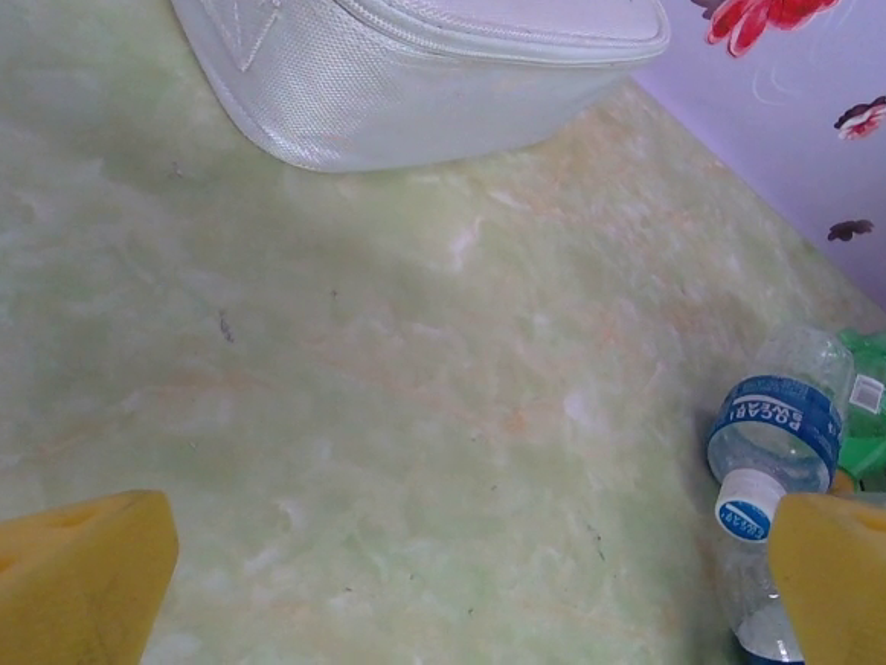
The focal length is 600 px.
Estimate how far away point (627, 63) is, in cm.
28.0
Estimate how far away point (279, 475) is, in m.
0.197
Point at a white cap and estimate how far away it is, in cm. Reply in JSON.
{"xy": [749, 496], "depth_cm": 29.1}
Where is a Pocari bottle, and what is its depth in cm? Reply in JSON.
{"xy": [773, 443], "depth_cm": 30.9}
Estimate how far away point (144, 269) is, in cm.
19.5
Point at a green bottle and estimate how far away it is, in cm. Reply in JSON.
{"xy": [885, 371], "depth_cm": 42.4}
